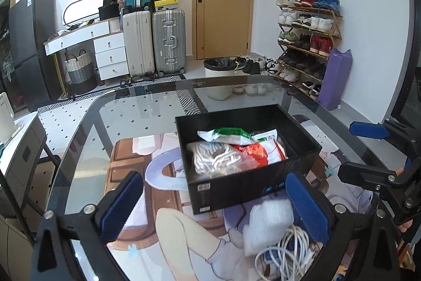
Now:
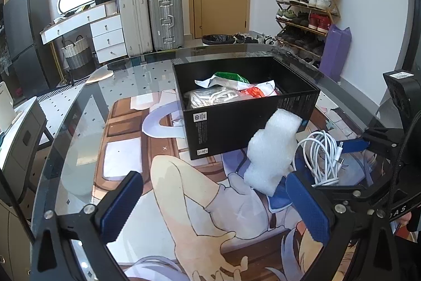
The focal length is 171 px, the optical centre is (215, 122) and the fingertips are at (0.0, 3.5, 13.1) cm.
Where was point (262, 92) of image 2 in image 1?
[264, 149]
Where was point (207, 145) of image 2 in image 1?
[209, 205]
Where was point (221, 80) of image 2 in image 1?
[224, 138]
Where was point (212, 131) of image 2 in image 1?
[214, 195]
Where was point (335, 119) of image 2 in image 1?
[335, 164]
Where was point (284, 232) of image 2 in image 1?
[276, 280]
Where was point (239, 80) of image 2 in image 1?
[242, 134]
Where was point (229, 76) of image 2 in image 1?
[232, 131]
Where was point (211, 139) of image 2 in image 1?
[213, 201]
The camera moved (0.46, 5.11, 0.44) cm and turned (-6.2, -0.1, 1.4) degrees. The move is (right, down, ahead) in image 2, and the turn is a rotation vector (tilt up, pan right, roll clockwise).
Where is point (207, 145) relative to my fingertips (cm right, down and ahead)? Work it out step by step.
In image 1: (209, 205)
Lens distortion: too large to triangulate
Depth: about 19.0 cm
Right of the camera = (x - centre x) * depth / focal length = (207 - 215) * 19.0 / 171 = -0.9 cm
Down from the camera = (y - centre y) * depth / focal length = (145 - 122) * 19.0 / 171 = 2.6 cm
From the fingertips = (right, down, depth) - fingertips = (-0.9, 2.6, 19.0) - (0.0, 3.5, 13.1) = (-0.9, -0.9, 5.9) cm
Is that point where the fingertips would close? no
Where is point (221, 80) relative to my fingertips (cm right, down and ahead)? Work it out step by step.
In image 1: (224, 138)
Lens distortion: small
Without the rotation = (224, 138) rotated by (6.2, 0.1, -1.4) degrees = (224, 119)
Parallax in y = 119 - 80 = 39 px
Pixels from centre = 119 - 122 = -3 px
Depth = (focal length * move down - pixels from centre * move ahead) / parallax = (171 * 5.11 - (-3) * 0.44) / 39 = (873.81 - (-1.32)) / 39 = 875.13 / 39 = 22.4 cm
Right of the camera = (x - centre x) * depth / focal length = (221 - 215) * 22.4 / 171 = 0.8 cm
Down from the camera = (y - centre y) * depth / focal length = (80 - 122) * 22.4 / 171 = -5.5 cm
From the fingertips = (right, down, depth) - fingertips = (0.8, -5.5, 22.4) - (0.0, 3.5, 13.1) = (0.8, -9.0, 9.3) cm
Is that point where the fingertips would close? no
